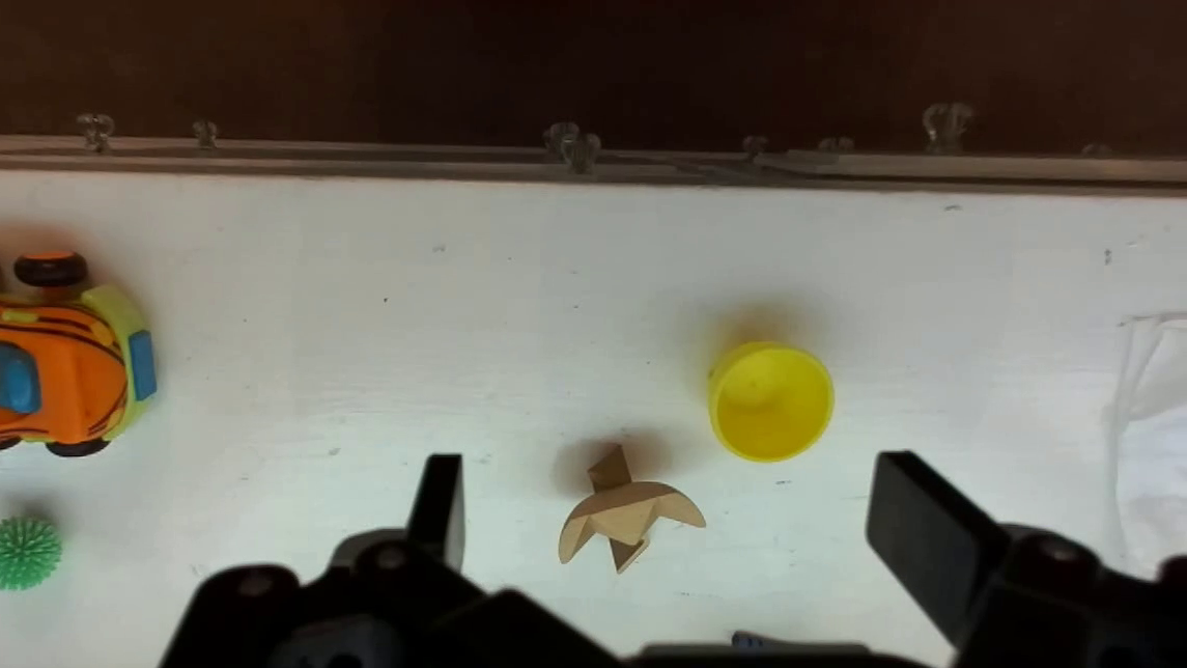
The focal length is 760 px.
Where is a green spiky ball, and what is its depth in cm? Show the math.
Pixel: (19, 551)
Edge pixels: (18, 518), (18, 589)
Size in the image = 589 - 518 = 71 px
Actual size ~ 3.7 cm
Depth = focal length * actual size / size in the image = 760 * 3.7 / 71 = 39.6 cm
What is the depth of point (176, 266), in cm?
37.6
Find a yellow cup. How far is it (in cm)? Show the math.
Pixel: (769, 382)
Edge pixels: (709, 401), (832, 401)
Size in the image = 832 - 709 = 123 px
Actual size ~ 5.7 cm
Depth = focal length * actual size / size in the image = 760 * 5.7 / 123 = 35.2 cm
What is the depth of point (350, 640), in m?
0.112
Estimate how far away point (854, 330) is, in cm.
38.5
